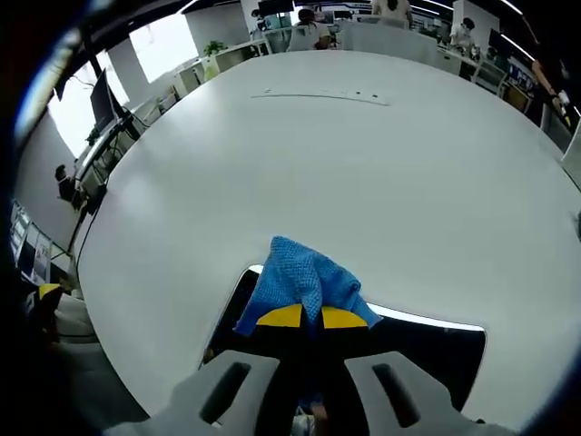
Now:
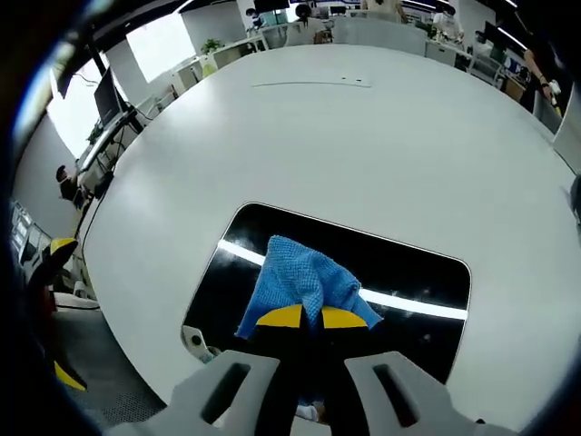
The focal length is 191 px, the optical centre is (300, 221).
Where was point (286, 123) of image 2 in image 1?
[289, 148]
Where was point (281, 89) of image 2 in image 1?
[284, 102]
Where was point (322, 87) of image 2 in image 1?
[330, 102]
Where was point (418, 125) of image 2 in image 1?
[437, 155]
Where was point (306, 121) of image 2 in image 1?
[312, 147]
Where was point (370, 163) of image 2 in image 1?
[388, 209]
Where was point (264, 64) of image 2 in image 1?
[266, 71]
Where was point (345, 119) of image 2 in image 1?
[357, 146]
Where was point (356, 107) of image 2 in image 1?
[369, 130]
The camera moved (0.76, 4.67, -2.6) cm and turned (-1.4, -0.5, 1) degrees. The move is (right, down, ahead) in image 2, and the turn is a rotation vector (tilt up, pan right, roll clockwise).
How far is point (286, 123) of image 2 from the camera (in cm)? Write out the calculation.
Same point in image 1: (289, 148)
Lens distortion: too large to triangulate
Depth by eye ≈ 26.1 cm
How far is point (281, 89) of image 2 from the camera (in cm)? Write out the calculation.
Same point in image 1: (284, 102)
Lens distortion: too large to triangulate
Depth by eye ≈ 34.2 cm
